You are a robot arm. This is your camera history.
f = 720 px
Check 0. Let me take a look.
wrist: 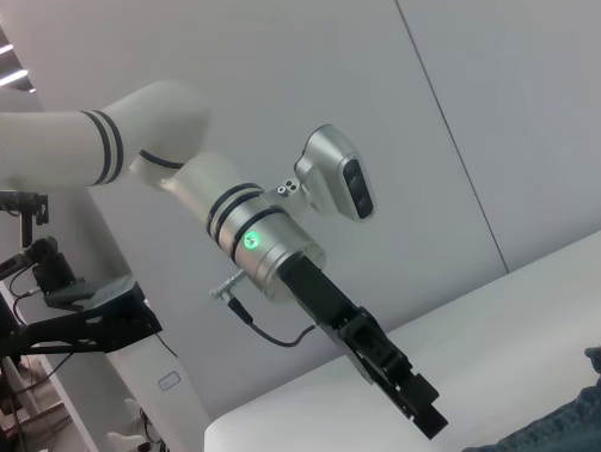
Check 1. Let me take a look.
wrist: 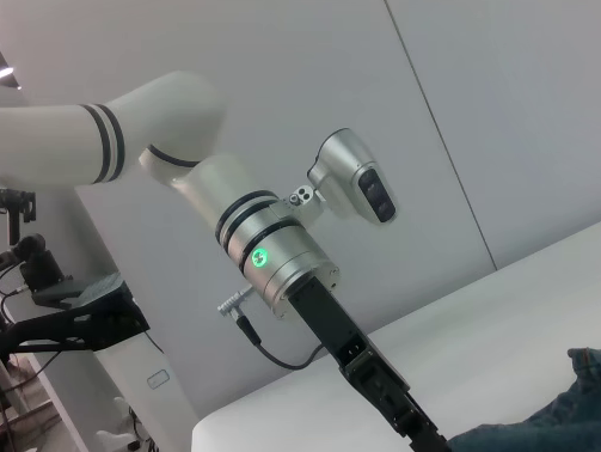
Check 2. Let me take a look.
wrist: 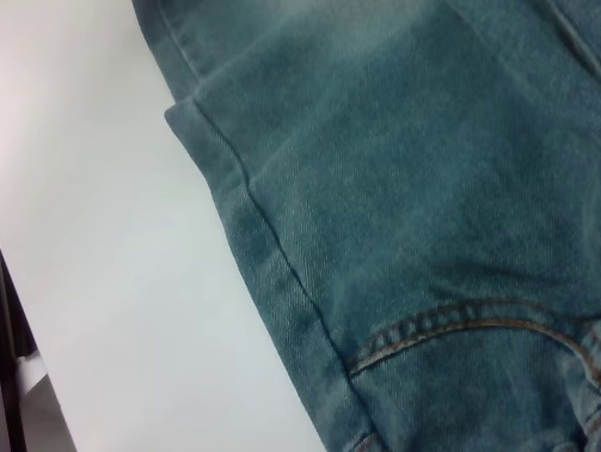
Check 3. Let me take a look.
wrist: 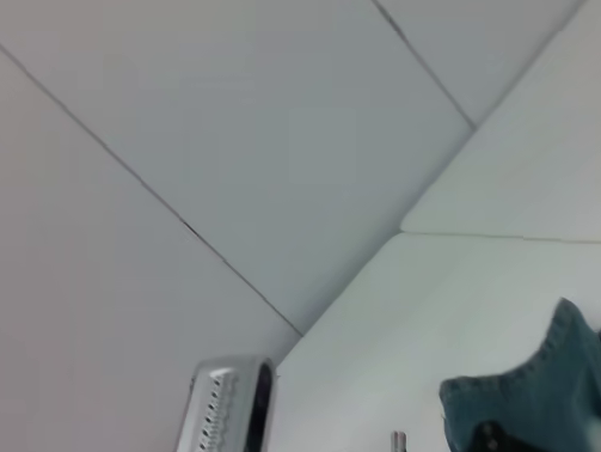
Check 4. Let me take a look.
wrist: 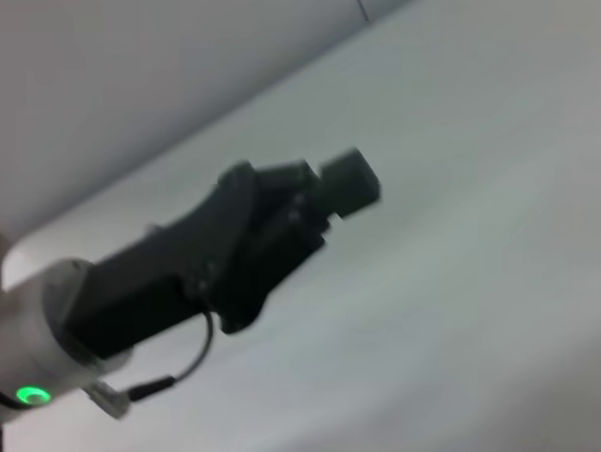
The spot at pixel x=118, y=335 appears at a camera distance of 31.4 cm.
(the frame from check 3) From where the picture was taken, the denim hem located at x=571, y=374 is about 50.7 cm away.
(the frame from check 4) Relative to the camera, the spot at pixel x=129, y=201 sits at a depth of 66.1 cm.
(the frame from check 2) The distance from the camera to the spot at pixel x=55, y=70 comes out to 47.1 cm.
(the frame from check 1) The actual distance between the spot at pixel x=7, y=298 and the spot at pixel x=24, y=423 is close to 261.1 cm.
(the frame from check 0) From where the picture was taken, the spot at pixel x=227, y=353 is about 84.3 cm away.
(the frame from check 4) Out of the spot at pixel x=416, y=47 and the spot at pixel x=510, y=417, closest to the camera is the spot at pixel x=510, y=417.
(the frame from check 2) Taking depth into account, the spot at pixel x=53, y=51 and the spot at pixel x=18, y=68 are 3.2 cm apart.
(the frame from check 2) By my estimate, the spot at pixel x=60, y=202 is 41.3 cm from the camera.
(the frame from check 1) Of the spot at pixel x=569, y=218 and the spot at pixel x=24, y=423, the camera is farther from the spot at pixel x=24, y=423.
